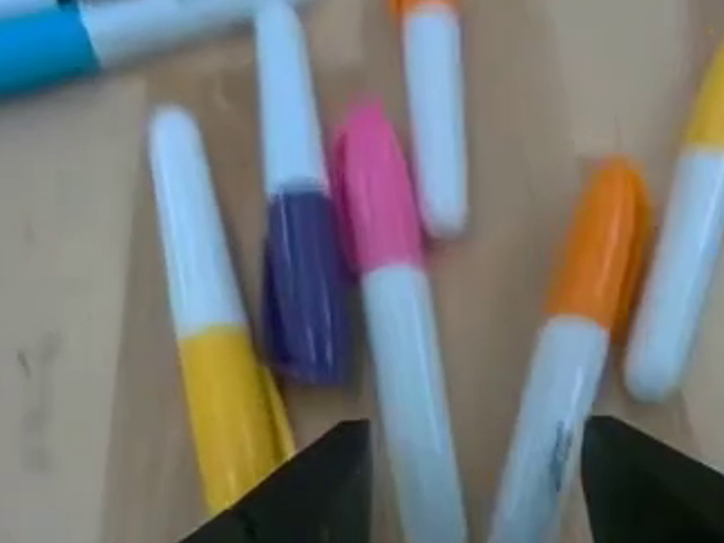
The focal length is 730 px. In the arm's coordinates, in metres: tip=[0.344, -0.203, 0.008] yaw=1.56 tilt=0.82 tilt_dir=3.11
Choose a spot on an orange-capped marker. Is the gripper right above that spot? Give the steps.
Orange-capped marker: at (559, 403)
Going straight down, the gripper lands at: (476, 480)
Error right in the picture ≈ 0.013 m
Error up in the picture ≈ 0.011 m
Picture right, in the arm's axes = (cos(yaw), sin(yaw)) = (cos(1.56), sin(1.56)) = (0.011, 1.000)
Picture up, in the arm's axes = (-sin(yaw), cos(yaw)) = (-1.000, 0.011)
Move = error right × picture right + error up × picture up = 0.013 × (0.011, 1.000) + 0.011 × (-1.000, 0.011) = (-0.011, 0.013) m
Goal = tip + move = (0.344, -0.203) + (-0.011, 0.013) = (0.333, -0.190) m
Distance to move = √((-0.011)² + 0.013²) = 0.017 m
Lined up (within 0.02 m)? 0.017 < 0.02, so yes
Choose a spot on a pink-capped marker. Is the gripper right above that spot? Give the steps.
Pink-capped marker: at (394, 345)
Going straight down, the gripper lands at: (476, 480)
Error right in the picture ≈ -0.014 m
Error up in the picture ≈ 0.021 m
Picture right, in the arm's axes = (cos(yaw), sin(yaw)) = (cos(1.56), sin(1.56)) = (0.011, 1.000)
Picture up, in the arm's axes = (-sin(yaw), cos(yaw)) = (-1.000, 0.011)
Move = error right × picture right + error up × picture up = -0.014 × (0.011, 1.000) + 0.021 × (-1.000, 0.011) = (-0.021, -0.014) m
Goal = tip + move = (0.344, -0.203) + (-0.021, -0.014) = (0.323, -0.217) m
Distance to move = √((-0.021)² + (-0.014)²) = 0.025 m
Lined up (within 0.02 m)? 0.025 ≥ 0.02, so no
